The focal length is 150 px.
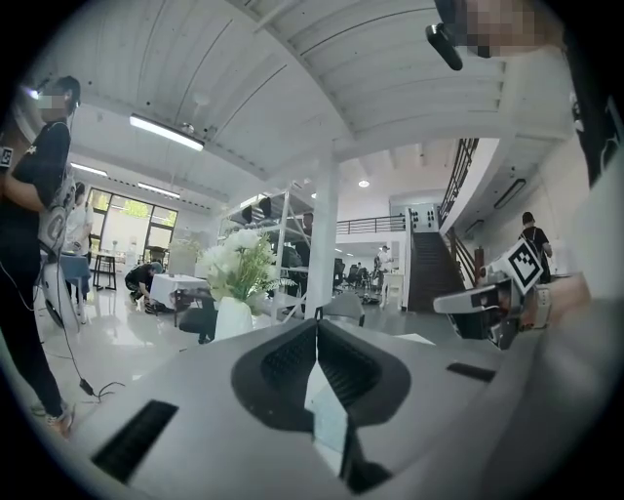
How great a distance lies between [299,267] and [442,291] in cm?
340.8

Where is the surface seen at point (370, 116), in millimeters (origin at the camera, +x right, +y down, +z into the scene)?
(705, -1695, 1443)

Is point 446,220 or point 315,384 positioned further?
point 446,220

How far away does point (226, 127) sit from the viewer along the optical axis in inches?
64.26

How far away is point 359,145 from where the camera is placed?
5.614 ft

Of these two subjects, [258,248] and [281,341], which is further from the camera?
[258,248]

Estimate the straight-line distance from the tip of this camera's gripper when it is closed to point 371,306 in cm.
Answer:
353.2

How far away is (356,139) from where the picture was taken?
1736 mm

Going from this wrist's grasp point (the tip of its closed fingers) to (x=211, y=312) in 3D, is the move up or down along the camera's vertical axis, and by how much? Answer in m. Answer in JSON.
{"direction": "down", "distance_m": 0.435}

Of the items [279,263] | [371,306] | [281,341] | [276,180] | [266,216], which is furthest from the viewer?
[371,306]

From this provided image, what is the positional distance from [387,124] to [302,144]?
1291mm

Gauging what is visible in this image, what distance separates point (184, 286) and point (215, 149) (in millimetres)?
2239

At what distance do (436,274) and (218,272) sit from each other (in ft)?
14.916

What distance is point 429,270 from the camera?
3.418m

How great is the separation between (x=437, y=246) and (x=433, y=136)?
4091mm

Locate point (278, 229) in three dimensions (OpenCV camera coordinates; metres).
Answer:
(-0.385, -0.201, 1.521)

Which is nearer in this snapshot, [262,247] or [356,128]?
[262,247]

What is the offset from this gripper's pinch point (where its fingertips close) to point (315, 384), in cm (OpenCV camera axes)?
(-0.7, 25.9, 16.0)

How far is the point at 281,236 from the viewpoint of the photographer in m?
1.467

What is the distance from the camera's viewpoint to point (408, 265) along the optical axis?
9.056 feet

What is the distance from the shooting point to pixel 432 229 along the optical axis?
5.295m

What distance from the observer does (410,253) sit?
2.759 metres

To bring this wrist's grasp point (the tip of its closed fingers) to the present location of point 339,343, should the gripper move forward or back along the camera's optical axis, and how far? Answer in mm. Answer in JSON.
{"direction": "back", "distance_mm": 29}

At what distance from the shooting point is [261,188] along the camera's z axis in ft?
10.178

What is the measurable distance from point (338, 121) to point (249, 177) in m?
2.111

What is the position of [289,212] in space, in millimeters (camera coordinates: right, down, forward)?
(-289, -411, 1610)

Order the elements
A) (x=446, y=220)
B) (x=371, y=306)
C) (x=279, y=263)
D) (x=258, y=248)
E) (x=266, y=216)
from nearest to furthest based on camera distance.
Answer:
(x=258, y=248)
(x=279, y=263)
(x=266, y=216)
(x=371, y=306)
(x=446, y=220)
